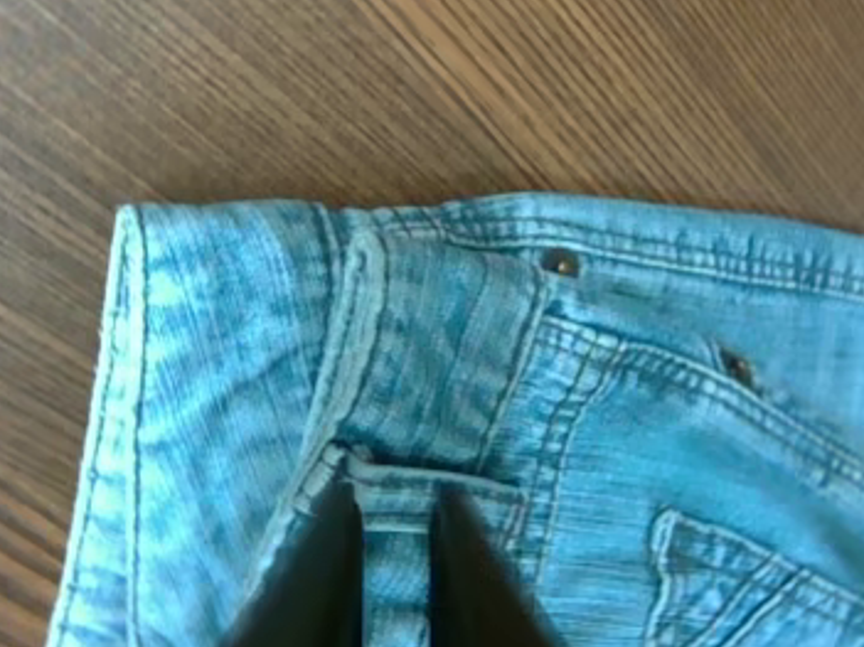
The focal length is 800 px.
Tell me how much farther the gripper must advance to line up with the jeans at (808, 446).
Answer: 0.102 m
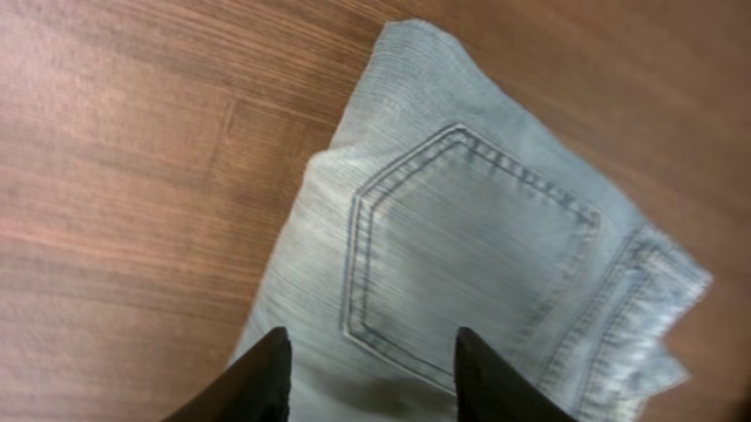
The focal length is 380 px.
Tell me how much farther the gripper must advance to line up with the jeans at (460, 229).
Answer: 0.135 m
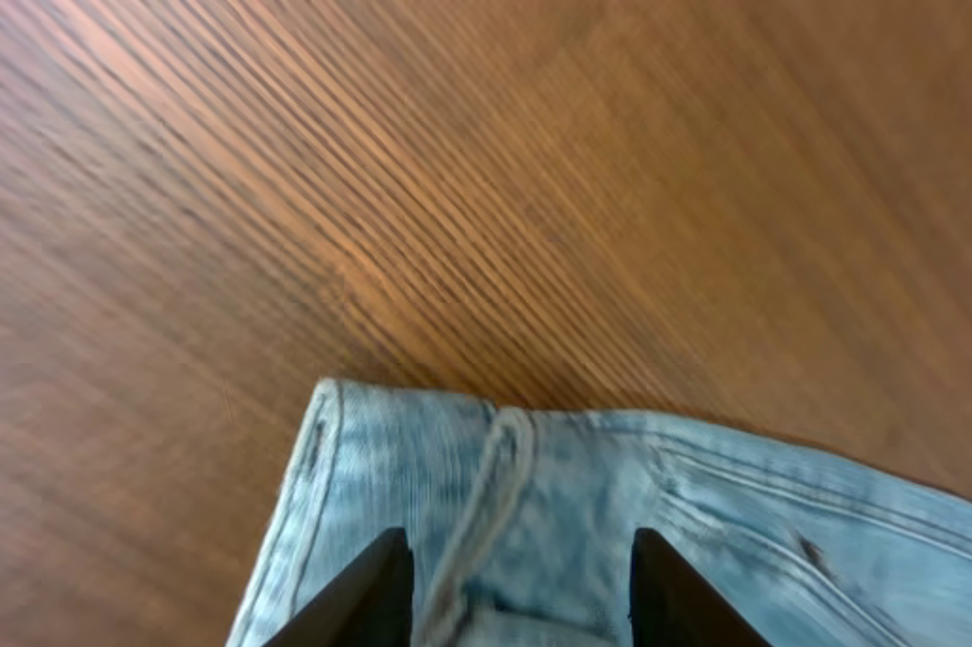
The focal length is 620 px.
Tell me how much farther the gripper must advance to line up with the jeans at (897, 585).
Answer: 0.086 m
